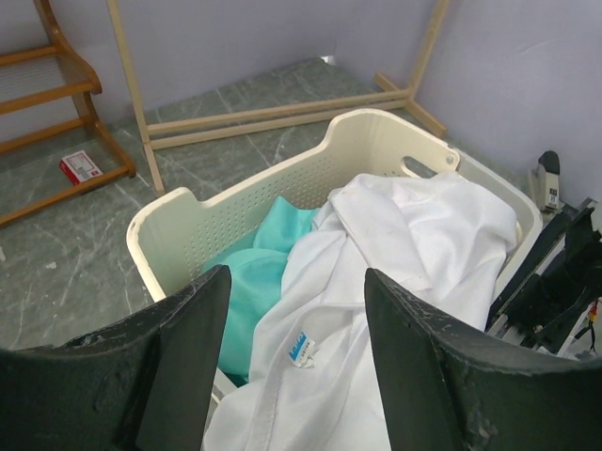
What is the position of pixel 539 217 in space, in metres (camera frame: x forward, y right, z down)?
(0.380, 0.249, -0.011)

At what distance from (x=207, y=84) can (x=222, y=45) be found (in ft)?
0.293

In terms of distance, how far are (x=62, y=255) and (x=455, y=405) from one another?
582mm

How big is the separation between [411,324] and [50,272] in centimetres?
55.1

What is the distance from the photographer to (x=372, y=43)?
920 mm

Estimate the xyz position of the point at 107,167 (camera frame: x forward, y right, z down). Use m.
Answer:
(0.636, -0.335, -0.105)

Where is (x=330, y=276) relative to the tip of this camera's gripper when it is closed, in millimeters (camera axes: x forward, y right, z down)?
(181, 26, 25)

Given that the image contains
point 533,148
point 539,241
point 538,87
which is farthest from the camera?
point 533,148

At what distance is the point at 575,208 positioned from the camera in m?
0.746

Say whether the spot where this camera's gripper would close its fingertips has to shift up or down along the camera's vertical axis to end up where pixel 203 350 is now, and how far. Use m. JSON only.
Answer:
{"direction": "down", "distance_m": 0.018}

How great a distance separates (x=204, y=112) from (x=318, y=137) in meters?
0.248

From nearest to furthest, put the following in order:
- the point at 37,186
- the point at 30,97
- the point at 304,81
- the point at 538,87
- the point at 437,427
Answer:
the point at 437,427, the point at 30,97, the point at 37,186, the point at 538,87, the point at 304,81

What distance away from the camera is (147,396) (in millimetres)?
69

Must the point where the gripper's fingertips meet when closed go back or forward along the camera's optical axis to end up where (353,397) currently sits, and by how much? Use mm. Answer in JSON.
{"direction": "forward", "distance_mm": 84}

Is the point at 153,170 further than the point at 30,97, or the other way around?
the point at 153,170

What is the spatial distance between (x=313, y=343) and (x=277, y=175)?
0.752 ft

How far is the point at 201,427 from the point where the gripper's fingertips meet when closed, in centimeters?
6.5

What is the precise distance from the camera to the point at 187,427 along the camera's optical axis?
0.094 m

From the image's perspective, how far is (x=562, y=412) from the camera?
0.041 m

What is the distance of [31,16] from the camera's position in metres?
0.546

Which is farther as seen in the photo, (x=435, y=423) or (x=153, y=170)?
(x=153, y=170)

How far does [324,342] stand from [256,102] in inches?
26.36

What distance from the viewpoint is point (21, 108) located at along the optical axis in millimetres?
483

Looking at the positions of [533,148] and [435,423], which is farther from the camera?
[533,148]

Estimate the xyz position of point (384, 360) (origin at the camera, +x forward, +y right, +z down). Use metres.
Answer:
(0.111, 0.025, 0.040)

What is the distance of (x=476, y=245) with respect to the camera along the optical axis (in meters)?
0.348

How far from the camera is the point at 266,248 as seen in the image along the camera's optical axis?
0.422 m
